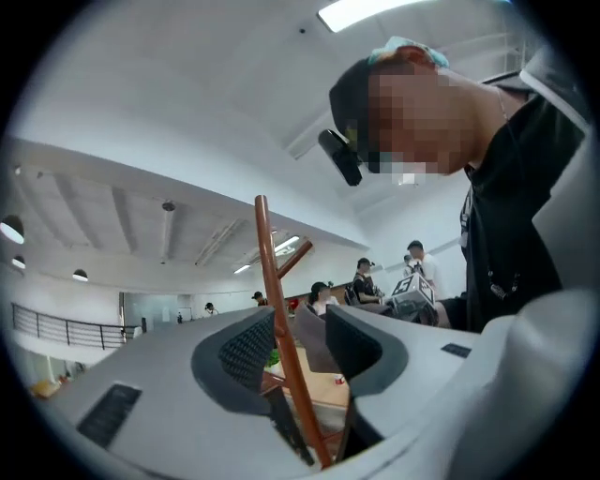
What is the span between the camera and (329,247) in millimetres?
4593

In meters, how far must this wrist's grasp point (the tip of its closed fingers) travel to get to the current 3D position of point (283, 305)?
0.17

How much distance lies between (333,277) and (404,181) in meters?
3.30

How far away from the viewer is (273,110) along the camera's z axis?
143.8 cm

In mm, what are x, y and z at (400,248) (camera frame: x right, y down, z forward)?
(2548, 275, 3210)

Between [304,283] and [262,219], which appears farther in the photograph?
[304,283]

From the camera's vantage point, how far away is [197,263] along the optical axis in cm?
504.7

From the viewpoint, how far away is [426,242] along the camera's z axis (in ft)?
9.36

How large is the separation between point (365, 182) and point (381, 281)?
2.57 meters

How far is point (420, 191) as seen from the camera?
2.96m

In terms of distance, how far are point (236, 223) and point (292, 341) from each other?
3.41 metres

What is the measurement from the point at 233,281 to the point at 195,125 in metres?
6.30

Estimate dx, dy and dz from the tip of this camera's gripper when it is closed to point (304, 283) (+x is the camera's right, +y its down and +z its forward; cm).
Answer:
(8.3, 162.6, 497.1)

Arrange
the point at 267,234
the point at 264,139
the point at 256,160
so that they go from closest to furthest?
the point at 267,234, the point at 256,160, the point at 264,139

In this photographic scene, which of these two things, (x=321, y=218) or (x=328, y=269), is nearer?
(x=321, y=218)

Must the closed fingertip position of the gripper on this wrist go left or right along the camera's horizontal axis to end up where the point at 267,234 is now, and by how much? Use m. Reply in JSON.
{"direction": "left", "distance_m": 0.083}

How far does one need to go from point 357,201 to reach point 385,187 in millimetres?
782

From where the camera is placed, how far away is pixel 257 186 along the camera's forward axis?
1180 mm

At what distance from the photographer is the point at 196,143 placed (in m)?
0.84

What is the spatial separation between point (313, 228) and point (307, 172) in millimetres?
1175

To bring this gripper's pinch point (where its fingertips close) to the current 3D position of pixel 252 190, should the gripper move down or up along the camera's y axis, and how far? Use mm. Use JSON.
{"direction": "up", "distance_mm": 446}

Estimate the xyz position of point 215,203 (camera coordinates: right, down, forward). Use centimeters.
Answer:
(-61.1, -24.3, 89.5)

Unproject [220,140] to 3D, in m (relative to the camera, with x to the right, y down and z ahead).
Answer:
(-0.766, -0.931, 1.075)

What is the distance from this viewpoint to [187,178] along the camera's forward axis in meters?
0.69

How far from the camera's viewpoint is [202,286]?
205.31 inches

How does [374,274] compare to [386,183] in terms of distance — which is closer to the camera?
[386,183]

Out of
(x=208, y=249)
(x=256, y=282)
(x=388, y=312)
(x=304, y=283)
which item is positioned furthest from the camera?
(x=256, y=282)
